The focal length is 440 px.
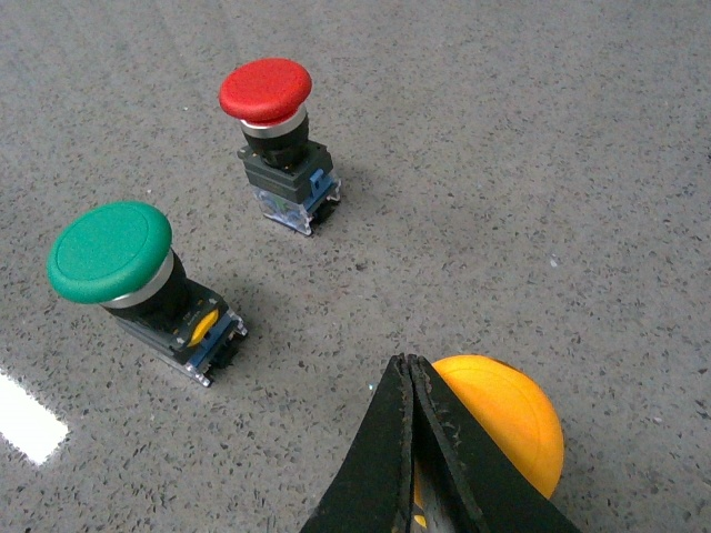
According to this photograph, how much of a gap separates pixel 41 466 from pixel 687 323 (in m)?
0.269

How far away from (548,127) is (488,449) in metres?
0.233

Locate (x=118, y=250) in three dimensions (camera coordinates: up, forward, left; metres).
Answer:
(0.006, 0.132, 0.071)

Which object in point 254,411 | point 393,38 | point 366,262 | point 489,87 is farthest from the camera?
point 393,38

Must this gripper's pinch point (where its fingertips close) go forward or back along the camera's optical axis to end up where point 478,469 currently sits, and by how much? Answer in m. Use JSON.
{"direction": "back", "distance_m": 0.035}

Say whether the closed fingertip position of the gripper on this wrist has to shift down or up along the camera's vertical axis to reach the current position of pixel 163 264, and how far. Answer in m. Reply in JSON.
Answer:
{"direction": "up", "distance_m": 0.025}

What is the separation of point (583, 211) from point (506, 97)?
97mm

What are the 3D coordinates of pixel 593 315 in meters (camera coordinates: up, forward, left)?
(-0.019, 0.188, -0.102)

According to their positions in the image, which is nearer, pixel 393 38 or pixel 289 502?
pixel 289 502

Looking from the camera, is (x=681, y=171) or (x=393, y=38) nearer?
(x=681, y=171)

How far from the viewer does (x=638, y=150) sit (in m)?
0.236

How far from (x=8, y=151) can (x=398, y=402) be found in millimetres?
333

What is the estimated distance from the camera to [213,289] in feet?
0.699

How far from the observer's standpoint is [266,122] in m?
0.174

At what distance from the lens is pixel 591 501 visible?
0.151 m

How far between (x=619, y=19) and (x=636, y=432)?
28.6cm

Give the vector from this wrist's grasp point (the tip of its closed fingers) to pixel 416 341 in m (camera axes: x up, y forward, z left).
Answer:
(-0.007, 0.089, -0.018)

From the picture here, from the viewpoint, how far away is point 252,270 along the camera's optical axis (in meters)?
0.218

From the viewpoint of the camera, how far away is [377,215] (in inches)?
9.07

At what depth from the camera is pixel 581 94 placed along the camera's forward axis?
0.266 metres

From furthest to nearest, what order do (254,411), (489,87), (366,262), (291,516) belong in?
(489,87) → (366,262) → (254,411) → (291,516)

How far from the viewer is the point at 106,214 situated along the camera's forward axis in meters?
0.141

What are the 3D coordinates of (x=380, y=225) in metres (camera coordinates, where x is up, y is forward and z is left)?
(0.023, 0.226, -0.013)

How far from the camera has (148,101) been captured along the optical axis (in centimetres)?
30.5

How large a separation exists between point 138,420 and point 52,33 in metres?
0.370

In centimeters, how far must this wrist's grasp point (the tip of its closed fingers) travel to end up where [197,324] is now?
8.7
